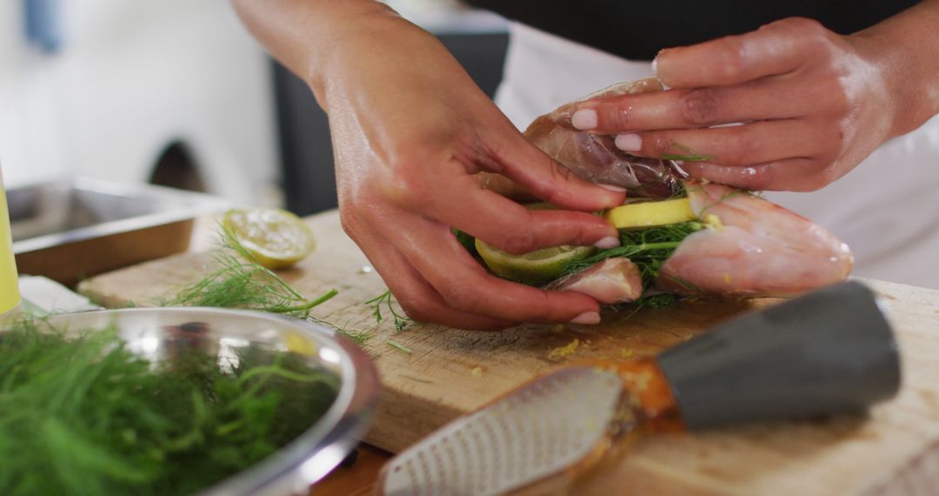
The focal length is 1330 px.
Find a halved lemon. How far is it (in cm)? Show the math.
Position in the image: (270, 235)
Edges: (223, 217), (312, 250)
Span in the image = √((312 - 223)² + (250 - 217)²) = 95 px
True span ≈ 6.2 cm
Distance = focal length · true span / span in the image = 1330 · 6.2 / 95 = 86.8 cm
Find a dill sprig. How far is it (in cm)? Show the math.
Position in the image: (245, 284)
Edges: (181, 290), (336, 295)
Span in the image = √((336 - 181)² + (295 - 290)²) = 155 px
True span ≈ 8.9 cm
Distance = focal length · true span / span in the image = 1330 · 8.9 / 155 = 76.4 cm
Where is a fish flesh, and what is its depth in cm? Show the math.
Position in the image: (708, 252)
Edges: (525, 134), (841, 281)
Span in the image = √((841 - 525)² + (281 - 134)²) = 349 px
True span ≈ 18.1 cm
Distance = focal length · true span / span in the image = 1330 · 18.1 / 349 = 69.0 cm
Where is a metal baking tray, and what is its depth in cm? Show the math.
Position in the image: (101, 224)
Edges: (12, 234), (226, 208)
Span in the image = √((226 - 12)² + (234 - 208)²) = 216 px
True span ≈ 15.9 cm
Distance = focal length · true span / span in the image = 1330 · 15.9 / 216 = 97.9 cm
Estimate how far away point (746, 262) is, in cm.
68.7
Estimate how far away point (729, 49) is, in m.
0.657
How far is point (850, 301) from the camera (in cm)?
56.9
